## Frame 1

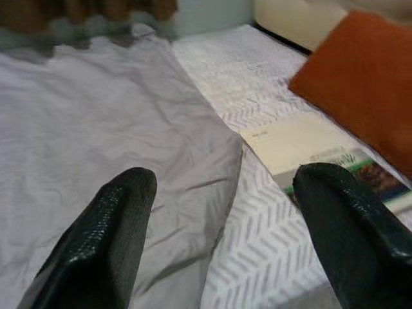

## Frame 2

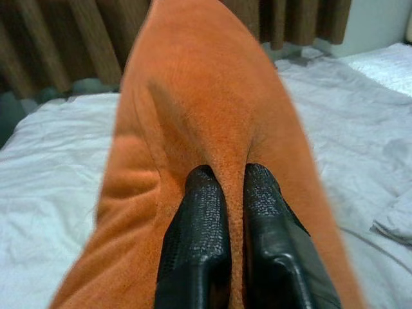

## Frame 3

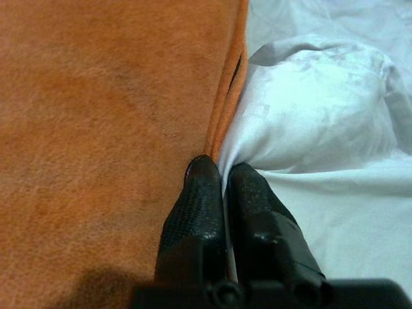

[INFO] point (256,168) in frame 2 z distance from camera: 76 millimeters
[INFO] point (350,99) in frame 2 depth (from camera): 842 millimeters
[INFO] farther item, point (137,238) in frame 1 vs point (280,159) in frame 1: point (280,159) in frame 1
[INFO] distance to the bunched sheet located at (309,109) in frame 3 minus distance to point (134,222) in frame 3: 35 millimeters
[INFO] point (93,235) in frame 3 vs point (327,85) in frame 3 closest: point (93,235) in frame 3
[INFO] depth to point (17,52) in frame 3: 74 millimeters
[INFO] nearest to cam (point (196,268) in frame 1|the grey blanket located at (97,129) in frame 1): point (196,268) in frame 1
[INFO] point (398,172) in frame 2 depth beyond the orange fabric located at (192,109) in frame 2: 449 millimeters
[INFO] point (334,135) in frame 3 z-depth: 114 millimeters
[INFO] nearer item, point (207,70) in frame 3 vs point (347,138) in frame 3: point (207,70) in frame 3
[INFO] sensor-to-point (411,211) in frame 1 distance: 431 millimeters
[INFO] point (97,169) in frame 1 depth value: 489 millimeters
